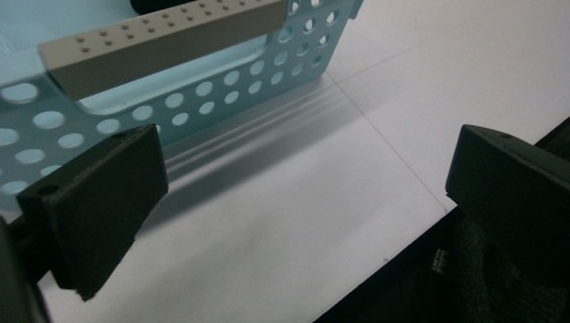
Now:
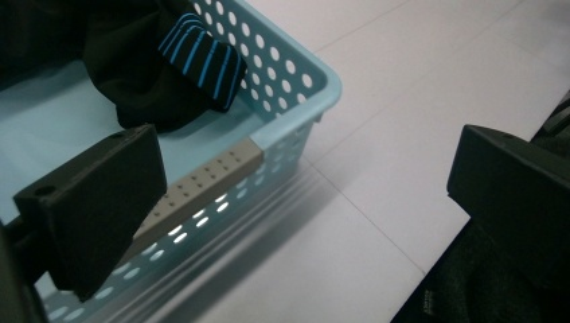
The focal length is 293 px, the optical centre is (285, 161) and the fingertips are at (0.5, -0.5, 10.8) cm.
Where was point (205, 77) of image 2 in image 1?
out of view
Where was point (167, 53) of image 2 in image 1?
out of view
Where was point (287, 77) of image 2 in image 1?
out of view
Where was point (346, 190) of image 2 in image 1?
[370, 114]
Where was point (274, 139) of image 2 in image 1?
out of view
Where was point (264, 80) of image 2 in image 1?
out of view
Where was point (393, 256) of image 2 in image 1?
[413, 187]
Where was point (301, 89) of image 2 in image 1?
out of view
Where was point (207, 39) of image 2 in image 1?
out of view
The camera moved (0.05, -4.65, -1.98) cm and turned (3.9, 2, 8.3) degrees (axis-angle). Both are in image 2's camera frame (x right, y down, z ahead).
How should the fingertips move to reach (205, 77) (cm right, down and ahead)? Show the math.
Same point in image 1: out of view, so can't triangulate
Depth ~ 19.7 cm
Right of the camera = (x - centre x) * depth / focal length = (205 - 285) * 19.7 / 293 = -5.4 cm
Down from the camera = (y - centre y) * depth / focal length = (77 - 161) * 19.7 / 293 = -5.6 cm
From the fingertips = (right, down, depth) - fingertips = (-5.4, -5.6, 19.7) - (0.5, -0.5, 10.8) = (-5.9, -5.1, 8.9) cm
Is that point where the fingertips would close? no
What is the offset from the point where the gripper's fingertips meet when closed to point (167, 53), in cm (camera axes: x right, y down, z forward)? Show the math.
Same point in image 1: out of view, so can't triangulate
Depth ~ 19.7 cm
Right of the camera ~ -8.0 cm
Down from the camera ~ -7.4 cm
From the fingertips = (right, down, depth) - fingertips = (-8.0, -7.4, 19.7) - (0.5, -0.5, 10.8) = (-8.5, -6.9, 8.9) cm
Is that point where the fingertips would close? no
